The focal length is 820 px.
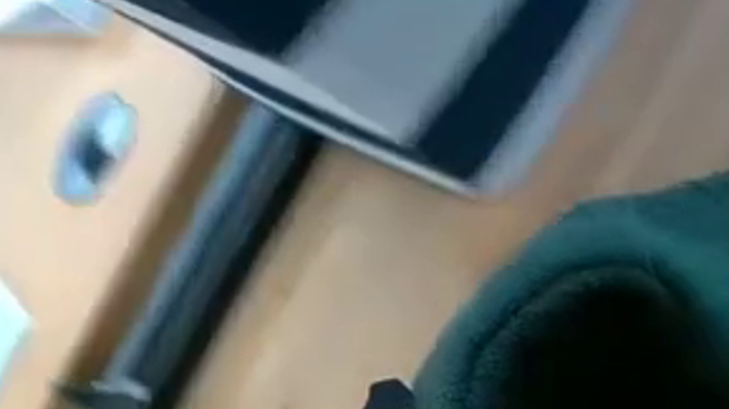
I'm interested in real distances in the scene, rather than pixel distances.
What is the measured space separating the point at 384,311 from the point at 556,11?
0.142m

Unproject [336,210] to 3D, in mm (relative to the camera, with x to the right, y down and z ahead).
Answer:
(-14, 4, 407)

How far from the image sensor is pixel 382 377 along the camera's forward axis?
34.5cm

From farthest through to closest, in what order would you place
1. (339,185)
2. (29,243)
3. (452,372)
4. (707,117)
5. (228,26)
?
(29,243)
(339,185)
(707,117)
(228,26)
(452,372)

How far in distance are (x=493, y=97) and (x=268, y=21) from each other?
12.0 cm

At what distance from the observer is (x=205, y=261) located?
1.442 ft

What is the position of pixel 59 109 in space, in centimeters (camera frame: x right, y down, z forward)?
(-23.1, -7.1, 61.5)

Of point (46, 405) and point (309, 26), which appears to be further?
point (46, 405)

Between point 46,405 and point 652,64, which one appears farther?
point 46,405

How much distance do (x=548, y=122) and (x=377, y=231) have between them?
0.094 m

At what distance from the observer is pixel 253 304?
1.369ft

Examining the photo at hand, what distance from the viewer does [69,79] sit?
626 mm

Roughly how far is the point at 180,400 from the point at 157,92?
0.683ft

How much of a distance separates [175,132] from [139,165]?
0.110ft

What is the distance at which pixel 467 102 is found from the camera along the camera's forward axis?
285 millimetres

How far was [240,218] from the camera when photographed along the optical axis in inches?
17.11

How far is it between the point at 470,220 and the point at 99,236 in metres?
0.256

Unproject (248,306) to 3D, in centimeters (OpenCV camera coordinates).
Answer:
(-6.1, 5.3, 41.9)

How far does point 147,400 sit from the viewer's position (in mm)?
416

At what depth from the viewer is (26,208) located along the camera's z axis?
0.585 meters

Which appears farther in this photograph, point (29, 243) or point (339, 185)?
point (29, 243)

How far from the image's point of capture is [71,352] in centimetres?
46.1

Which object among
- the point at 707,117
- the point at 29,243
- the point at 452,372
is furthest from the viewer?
the point at 29,243
